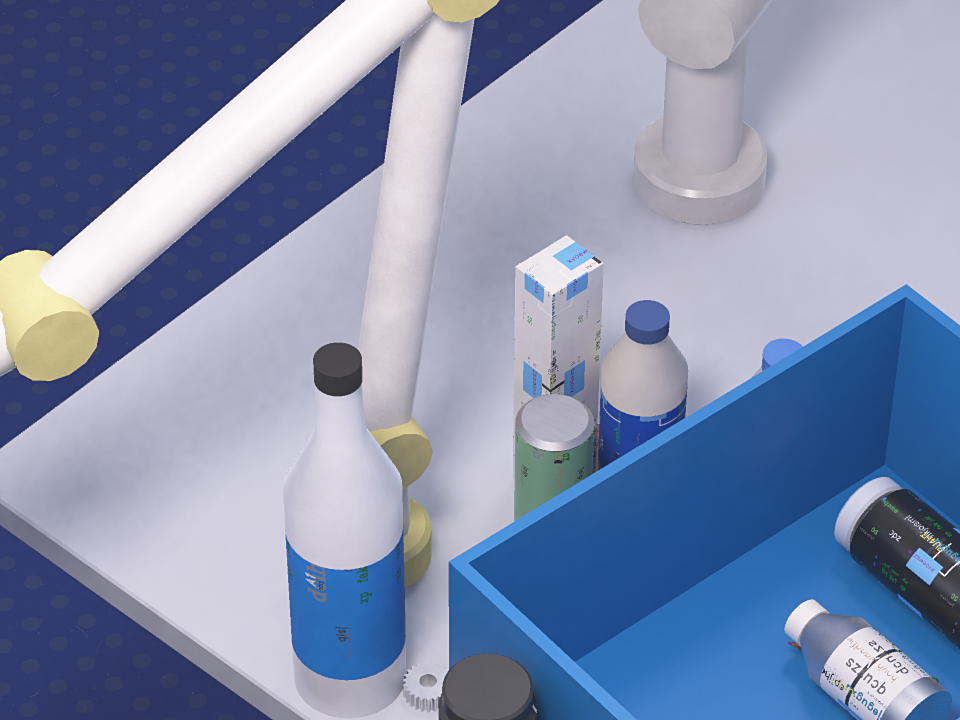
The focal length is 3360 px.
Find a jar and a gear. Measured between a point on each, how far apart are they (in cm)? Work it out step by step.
Jar: pixel (906, 550), depth ≈ 226.6 cm
Gear: pixel (419, 682), depth ≈ 224.3 cm
Difference across the image ≈ 34.0 cm
Depth difference = 226.6 − 224.3 = 2.3 cm
Total distance = √(difference across the image² + depth difference²) = √(34.0² + 2.3²) = 34.1 cm
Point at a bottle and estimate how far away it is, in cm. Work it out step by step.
Location: (345, 552)
Edges: (285, 531), (402, 528)
Span in the image = √((402 − 285)² + (531 − 528)²) = 117 px
Actual span ≈ 7.4 cm
Depth = focal length × actual span / span in the image = 3360 × 7.4 / 117 = 212.5 cm
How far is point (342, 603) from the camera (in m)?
2.154
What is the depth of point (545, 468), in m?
2.245
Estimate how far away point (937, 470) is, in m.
2.346
